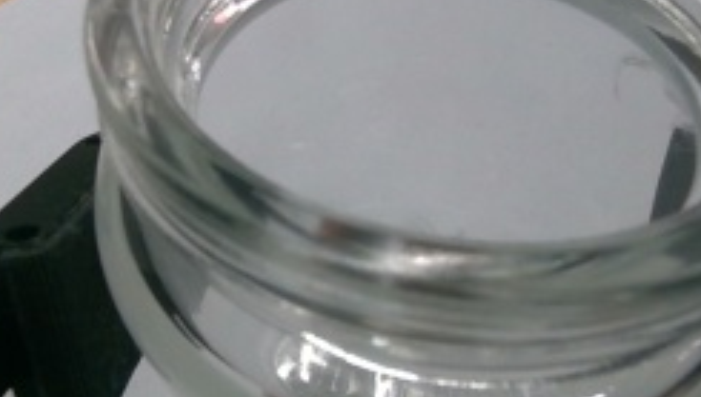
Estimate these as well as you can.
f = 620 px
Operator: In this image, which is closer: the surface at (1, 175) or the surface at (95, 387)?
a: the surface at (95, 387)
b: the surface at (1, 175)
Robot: a
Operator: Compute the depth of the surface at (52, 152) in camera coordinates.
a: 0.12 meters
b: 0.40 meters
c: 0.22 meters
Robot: c
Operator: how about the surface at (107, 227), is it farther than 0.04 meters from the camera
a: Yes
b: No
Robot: a
